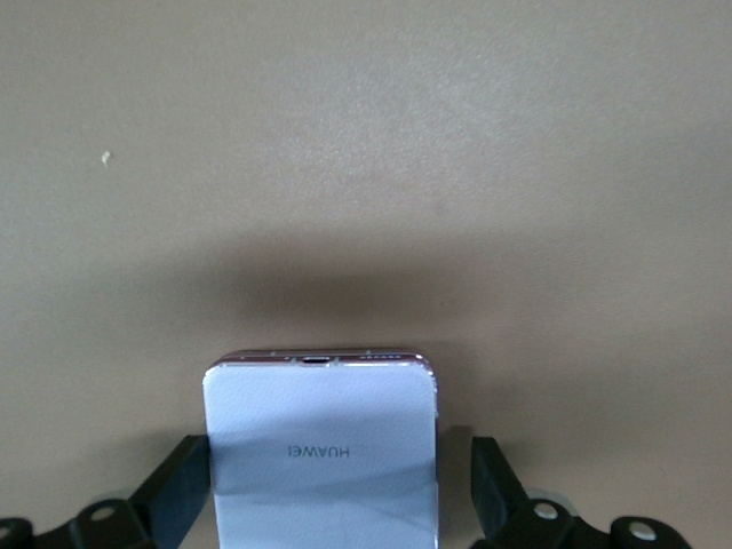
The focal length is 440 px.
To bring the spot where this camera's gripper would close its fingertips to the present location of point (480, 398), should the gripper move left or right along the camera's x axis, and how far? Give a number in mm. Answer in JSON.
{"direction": "right", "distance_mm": 49}

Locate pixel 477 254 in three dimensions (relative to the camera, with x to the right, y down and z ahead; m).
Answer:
(0.035, -0.008, 0.145)

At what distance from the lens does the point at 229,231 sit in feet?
0.47

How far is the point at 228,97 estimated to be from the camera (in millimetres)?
137

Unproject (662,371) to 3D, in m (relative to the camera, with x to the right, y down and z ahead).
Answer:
(0.101, 0.032, 0.151)

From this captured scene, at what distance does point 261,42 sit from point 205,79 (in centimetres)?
2.1

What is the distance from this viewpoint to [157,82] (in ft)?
0.45

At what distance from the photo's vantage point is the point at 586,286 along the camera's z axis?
14.6 cm

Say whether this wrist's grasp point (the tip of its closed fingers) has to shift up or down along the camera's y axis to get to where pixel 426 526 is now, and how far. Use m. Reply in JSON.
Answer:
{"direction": "down", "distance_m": 0.019}

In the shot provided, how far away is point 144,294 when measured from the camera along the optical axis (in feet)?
0.49

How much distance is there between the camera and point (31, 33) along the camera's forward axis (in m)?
0.13

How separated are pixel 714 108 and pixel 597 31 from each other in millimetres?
44

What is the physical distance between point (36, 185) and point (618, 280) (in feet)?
0.63

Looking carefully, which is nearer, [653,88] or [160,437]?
[653,88]

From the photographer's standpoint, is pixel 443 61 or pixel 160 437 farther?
pixel 160 437

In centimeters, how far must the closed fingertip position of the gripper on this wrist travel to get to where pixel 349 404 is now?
3.6

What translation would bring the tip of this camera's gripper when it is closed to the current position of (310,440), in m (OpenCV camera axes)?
(-0.008, -0.011, -0.025)

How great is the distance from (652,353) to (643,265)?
31mm

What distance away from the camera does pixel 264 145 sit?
0.14m

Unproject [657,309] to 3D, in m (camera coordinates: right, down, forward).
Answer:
(0.096, 0.010, 0.147)

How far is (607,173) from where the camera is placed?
14.0 cm

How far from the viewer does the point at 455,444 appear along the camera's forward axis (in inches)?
6.18

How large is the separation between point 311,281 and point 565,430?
0.10m

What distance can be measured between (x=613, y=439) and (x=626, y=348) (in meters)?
0.03
